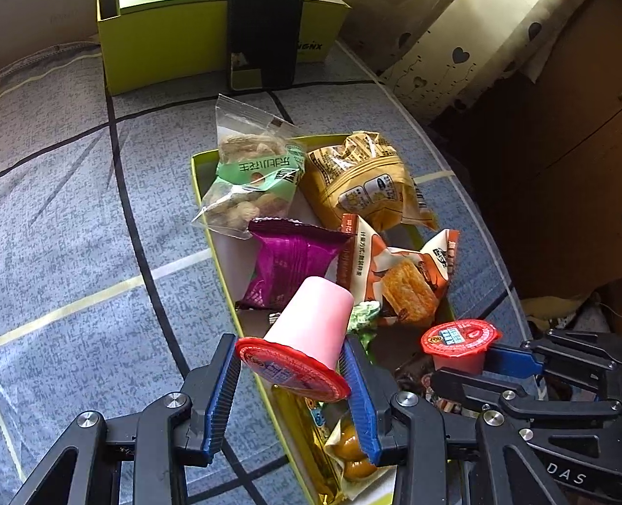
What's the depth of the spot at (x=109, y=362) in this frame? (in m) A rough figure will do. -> Seen from the camera, the spot at (x=109, y=362) lies at a depth of 0.16 m.
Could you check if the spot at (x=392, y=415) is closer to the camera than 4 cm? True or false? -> false
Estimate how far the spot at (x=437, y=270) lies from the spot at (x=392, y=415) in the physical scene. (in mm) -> The actual distance between the spot at (x=392, y=415) and the spot at (x=437, y=270) is close to 139 mm.
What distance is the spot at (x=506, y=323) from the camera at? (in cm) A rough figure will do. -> Along the camera's viewing axis, the spot at (x=506, y=323) is 28 cm out.
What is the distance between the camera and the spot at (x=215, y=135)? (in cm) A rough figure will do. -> From where the picture was taken, the spot at (x=215, y=135) is about 25 cm away.
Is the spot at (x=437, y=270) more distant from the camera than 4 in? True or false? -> true
